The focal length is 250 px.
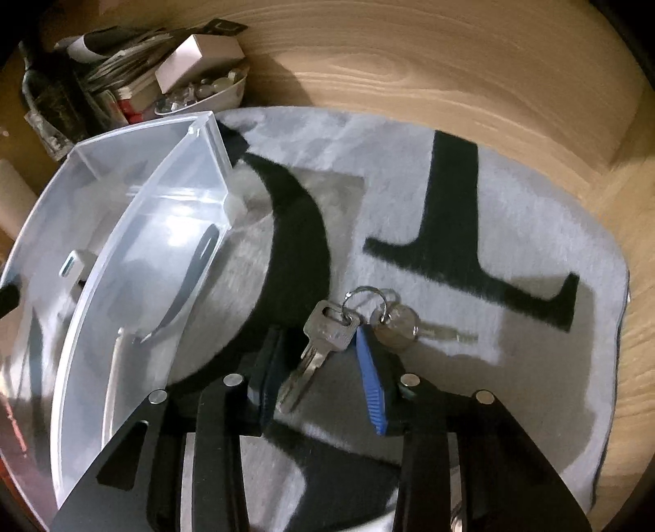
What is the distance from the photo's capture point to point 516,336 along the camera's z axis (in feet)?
0.370

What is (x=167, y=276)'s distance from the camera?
0.459ft

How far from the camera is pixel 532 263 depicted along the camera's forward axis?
13.1 centimetres

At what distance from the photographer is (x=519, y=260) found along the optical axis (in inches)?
5.26

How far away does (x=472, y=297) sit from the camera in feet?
0.414

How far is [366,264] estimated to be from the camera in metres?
0.139

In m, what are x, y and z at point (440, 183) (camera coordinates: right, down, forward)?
(0.086, -0.064, 0.162)

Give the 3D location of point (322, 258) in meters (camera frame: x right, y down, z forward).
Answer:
(0.000, -0.007, 0.142)

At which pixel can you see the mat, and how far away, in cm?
(409,196), 15.8 cm

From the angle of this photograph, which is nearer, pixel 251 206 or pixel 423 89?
pixel 251 206

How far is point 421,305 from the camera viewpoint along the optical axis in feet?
0.415

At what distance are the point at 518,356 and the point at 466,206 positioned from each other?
106 mm

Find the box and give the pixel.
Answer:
(135, 213)

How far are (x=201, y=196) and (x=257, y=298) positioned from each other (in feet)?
0.259

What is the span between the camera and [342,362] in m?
0.117

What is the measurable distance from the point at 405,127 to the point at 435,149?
0.035 m

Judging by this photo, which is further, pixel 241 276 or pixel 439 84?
pixel 439 84

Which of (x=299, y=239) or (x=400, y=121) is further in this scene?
(x=400, y=121)
